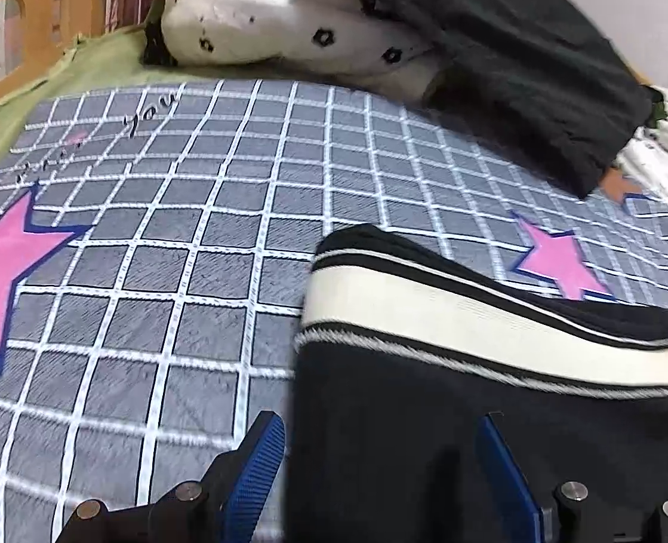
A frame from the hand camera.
The grey checked blanket near 148,292 is how far from the spot at 137,52? [cm]
Answer:
64.4 cm
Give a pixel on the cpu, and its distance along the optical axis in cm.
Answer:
Not visible
does the camera sit more than 20 cm from the spot at 315,520
Write 1 for yes and 0 for no.
Answer:
0
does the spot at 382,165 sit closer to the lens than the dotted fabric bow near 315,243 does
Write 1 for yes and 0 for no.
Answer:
Not in this picture
If I'm looking through this camera, how far away is the spot at 462,120? [cm]
Answer:
43.6 cm
